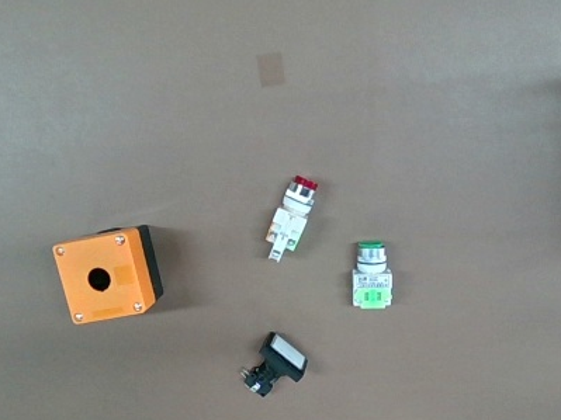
**How far should the jaws open to grab the orange box? Round it.**
0.09 metres

**Give the depth of the orange box relative to the camera. Round it.**
0.50 metres

